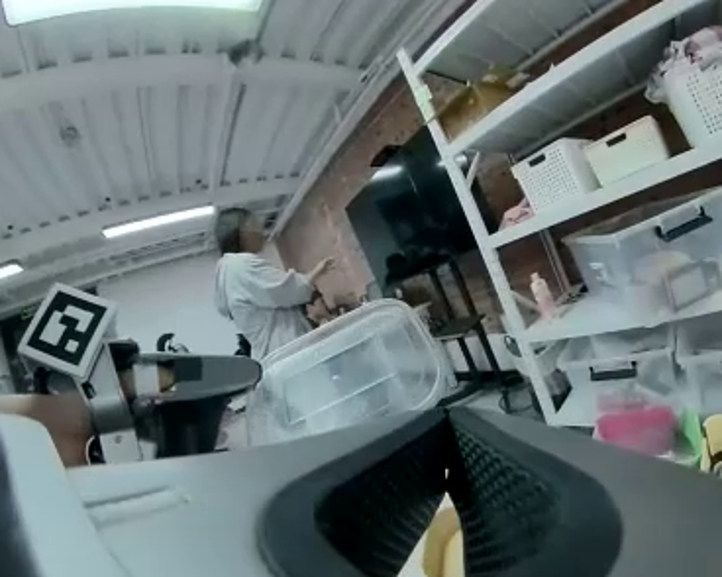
Is pixel (358, 269) less than 2000 mm out from the lens?
Answer: nope
how far is pixel (670, 289) from pixel (685, 201) in real life
Answer in mm.
Answer: ~351 mm
What's the distance from my viewpoint to pixel (685, 201), in mm?
Answer: ~555 mm
